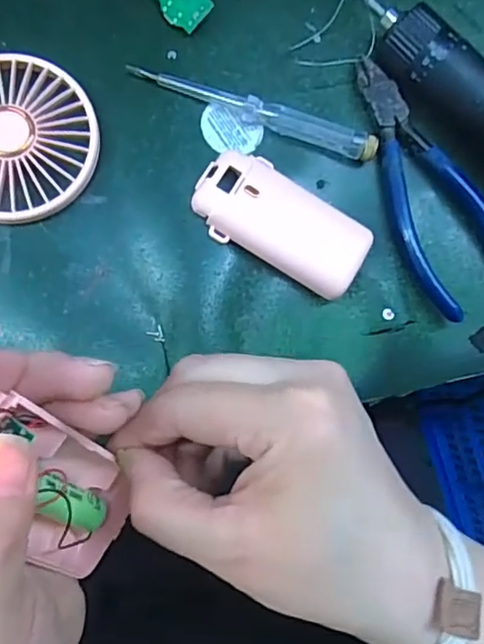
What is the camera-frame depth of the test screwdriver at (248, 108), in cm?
30.9
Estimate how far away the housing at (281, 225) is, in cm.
30.1
